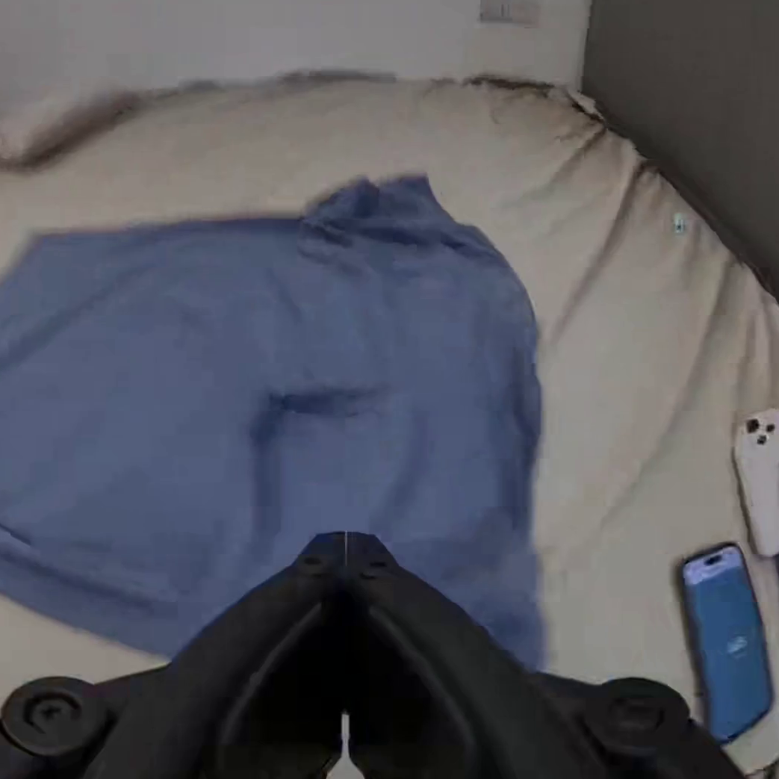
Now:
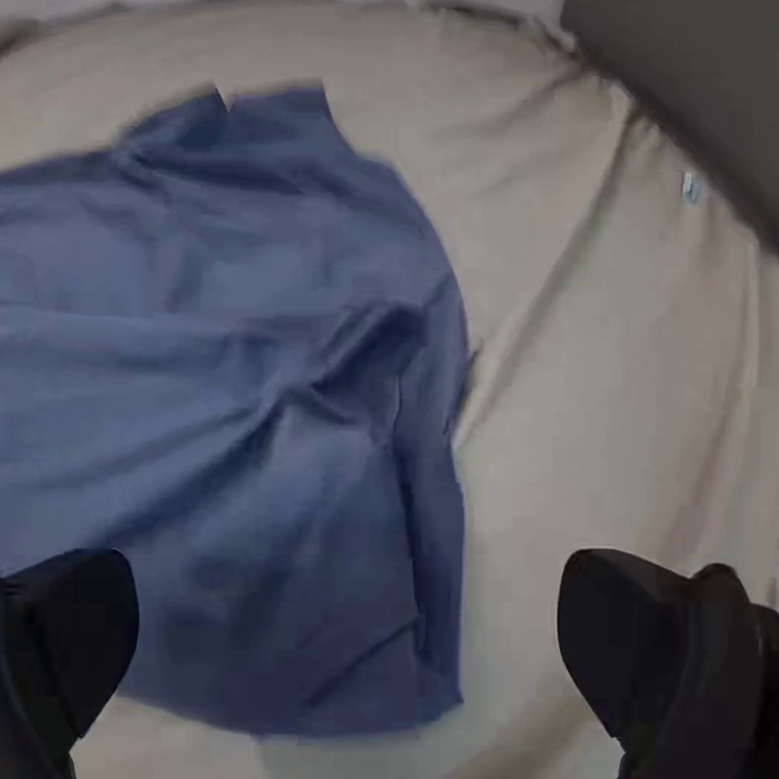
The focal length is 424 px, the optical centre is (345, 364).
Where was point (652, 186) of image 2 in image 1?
[652, 225]
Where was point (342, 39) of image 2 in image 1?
[426, 128]
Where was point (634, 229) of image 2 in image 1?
[627, 255]
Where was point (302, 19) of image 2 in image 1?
[388, 107]
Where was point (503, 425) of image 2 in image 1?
[559, 349]
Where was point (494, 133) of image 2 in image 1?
[539, 201]
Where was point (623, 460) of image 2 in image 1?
[619, 366]
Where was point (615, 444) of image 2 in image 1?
[615, 359]
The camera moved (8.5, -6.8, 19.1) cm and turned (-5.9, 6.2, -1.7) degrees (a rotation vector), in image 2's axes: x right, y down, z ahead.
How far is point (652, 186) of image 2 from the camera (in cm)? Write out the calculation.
In image 1: (652, 225)
Lens distortion: too large to triangulate
Depth ≈ 29.4 cm
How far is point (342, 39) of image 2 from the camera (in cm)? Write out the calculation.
In image 1: (426, 128)
Lens distortion: too large to triangulate
Depth ≈ 41.3 cm
